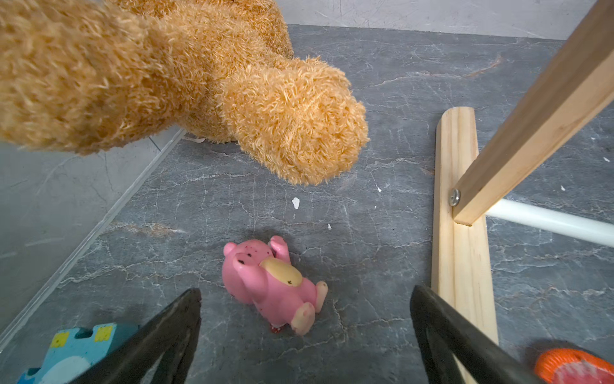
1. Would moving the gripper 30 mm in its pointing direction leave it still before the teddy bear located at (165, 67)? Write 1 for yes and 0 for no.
1
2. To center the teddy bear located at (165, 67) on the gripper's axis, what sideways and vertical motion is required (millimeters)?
77 mm left, 88 mm up.
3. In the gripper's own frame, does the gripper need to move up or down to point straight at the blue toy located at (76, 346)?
Down.
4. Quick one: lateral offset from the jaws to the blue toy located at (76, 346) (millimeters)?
129 mm left.
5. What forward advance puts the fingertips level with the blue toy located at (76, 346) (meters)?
0.007 m.
